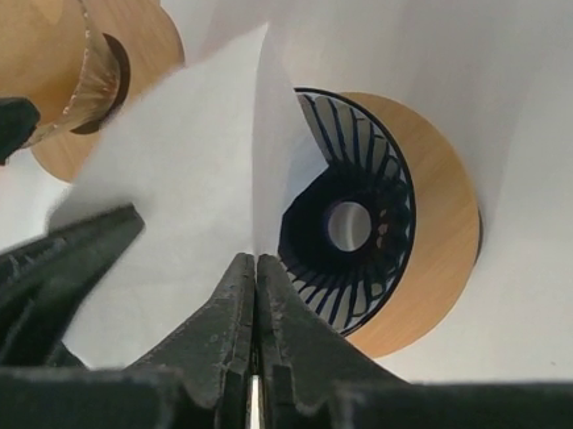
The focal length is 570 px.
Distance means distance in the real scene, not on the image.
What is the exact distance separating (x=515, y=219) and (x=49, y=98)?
0.908 ft

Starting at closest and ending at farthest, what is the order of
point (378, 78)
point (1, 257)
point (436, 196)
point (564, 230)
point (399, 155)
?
point (1, 257) → point (399, 155) → point (436, 196) → point (564, 230) → point (378, 78)

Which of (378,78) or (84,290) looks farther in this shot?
(378,78)

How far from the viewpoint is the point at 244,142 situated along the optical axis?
0.493 ft

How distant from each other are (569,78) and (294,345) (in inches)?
13.00

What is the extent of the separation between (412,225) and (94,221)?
0.329 feet

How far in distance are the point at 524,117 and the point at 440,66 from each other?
0.065 m

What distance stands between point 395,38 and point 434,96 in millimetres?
51

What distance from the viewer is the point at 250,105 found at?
152mm

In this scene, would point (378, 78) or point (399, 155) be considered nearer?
point (399, 155)

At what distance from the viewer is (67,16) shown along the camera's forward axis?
25.6 centimetres

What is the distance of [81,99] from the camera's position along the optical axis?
10.82 inches

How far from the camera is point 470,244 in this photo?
0.231 m

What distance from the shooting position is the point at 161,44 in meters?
0.304

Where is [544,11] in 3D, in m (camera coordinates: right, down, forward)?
(0.161, -0.128, 0.358)

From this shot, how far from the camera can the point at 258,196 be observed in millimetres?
151

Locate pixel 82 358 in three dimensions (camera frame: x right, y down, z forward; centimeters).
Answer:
(-5.6, 3.9, 15.4)

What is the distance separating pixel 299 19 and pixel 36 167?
0.294 meters

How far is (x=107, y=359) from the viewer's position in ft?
0.506

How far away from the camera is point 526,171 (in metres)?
0.356

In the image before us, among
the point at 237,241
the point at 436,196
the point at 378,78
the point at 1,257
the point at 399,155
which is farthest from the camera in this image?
the point at 378,78

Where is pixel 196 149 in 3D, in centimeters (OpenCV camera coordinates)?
(-2.4, -1.8, 15.3)

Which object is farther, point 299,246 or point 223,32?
point 223,32
